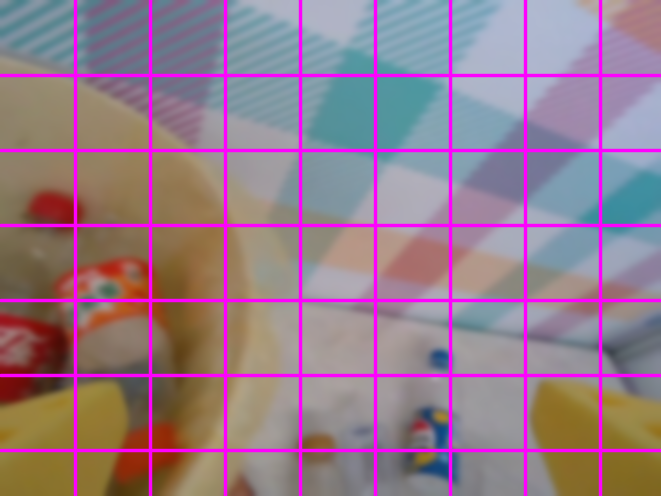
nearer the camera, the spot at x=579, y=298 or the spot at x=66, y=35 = the spot at x=66, y=35
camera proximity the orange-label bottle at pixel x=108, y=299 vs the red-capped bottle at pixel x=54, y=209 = the orange-label bottle
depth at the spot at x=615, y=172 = 43 cm
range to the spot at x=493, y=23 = 29 cm
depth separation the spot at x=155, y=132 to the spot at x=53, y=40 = 6 cm
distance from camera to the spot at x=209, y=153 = 37 cm
